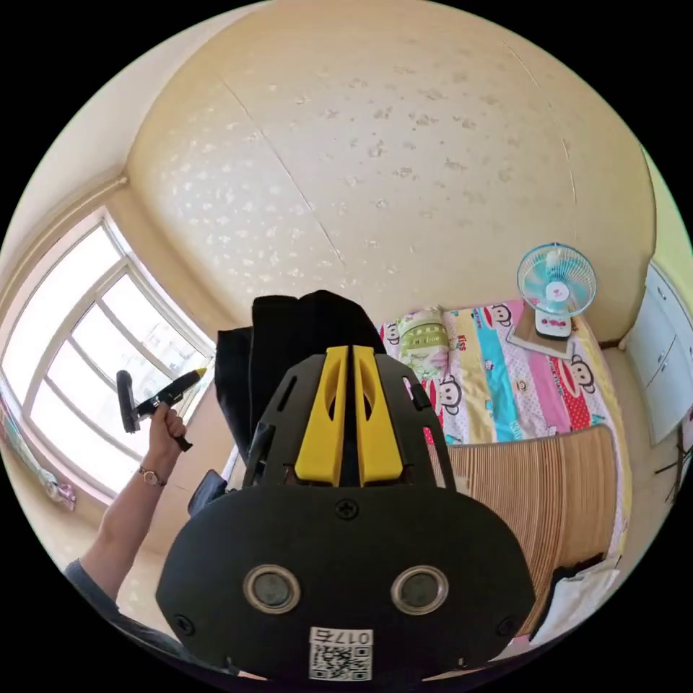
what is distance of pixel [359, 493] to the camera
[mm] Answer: 48 millimetres
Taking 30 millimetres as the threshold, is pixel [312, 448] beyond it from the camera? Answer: yes
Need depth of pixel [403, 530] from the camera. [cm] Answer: 3.9 centimetres
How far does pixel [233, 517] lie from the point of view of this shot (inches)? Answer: 1.5 inches
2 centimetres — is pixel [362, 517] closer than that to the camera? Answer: no
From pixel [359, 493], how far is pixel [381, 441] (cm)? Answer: 2.3 centimetres
